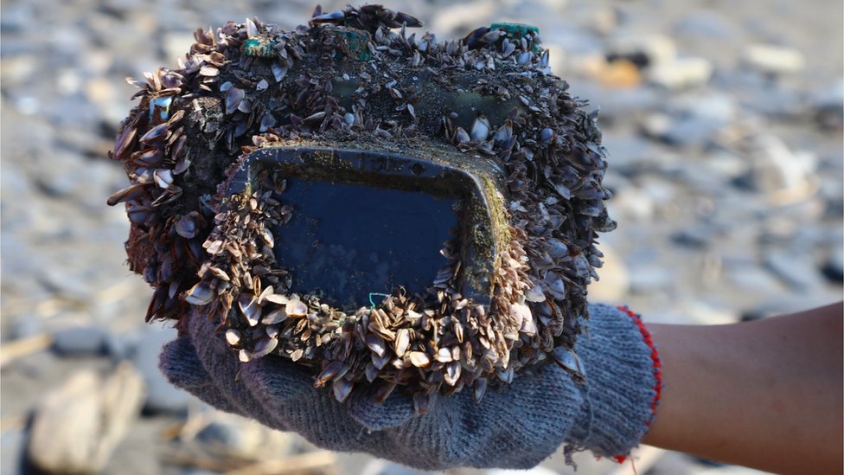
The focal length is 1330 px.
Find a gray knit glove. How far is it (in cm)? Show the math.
Location: (448, 419)
Edges: (168, 377), (652, 405)
Size in the image = √((652 − 168)² + (405 − 377)²) = 485 px
Real size ≈ 18.4 cm
Depth = focal length × real size / size in the image = 1330 × 18.4 / 485 = 50.5 cm
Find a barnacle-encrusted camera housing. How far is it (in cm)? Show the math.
Location: (368, 199)
Edges: (112, 154), (614, 227)
Size in the image = √((614 − 112)² + (227 − 154)²) = 507 px
Real size ≈ 18.2 cm
Depth = focal length × real size / size in the image = 1330 × 18.2 / 507 = 47.7 cm
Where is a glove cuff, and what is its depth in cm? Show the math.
Location: (616, 384)
Edges: (610, 457), (623, 308)
Size in the image = √((623 − 610)² + (457 − 308)²) = 150 px
Real size ≈ 6.1 cm
Depth = focal length × real size / size in the image = 1330 × 6.1 / 150 = 54.1 cm
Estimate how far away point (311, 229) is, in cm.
47.4
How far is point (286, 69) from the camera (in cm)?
49.1
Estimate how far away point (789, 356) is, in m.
0.55
